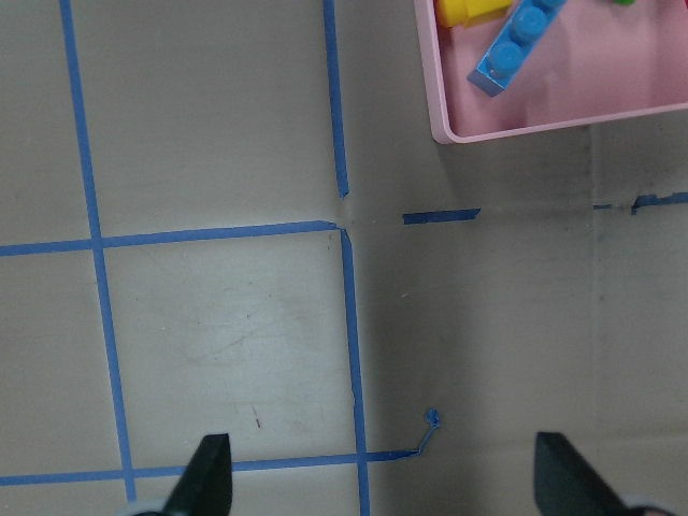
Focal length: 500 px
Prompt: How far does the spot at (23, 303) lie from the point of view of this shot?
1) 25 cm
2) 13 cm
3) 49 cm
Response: 3) 49 cm

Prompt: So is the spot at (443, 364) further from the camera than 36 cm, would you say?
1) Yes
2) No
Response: 1) Yes

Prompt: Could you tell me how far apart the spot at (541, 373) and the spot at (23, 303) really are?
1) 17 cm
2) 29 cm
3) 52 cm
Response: 3) 52 cm

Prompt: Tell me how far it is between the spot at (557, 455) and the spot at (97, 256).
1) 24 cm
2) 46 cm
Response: 2) 46 cm

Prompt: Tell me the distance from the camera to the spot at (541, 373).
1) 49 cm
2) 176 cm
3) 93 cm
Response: 1) 49 cm

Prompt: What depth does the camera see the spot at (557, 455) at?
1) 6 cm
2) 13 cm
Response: 2) 13 cm

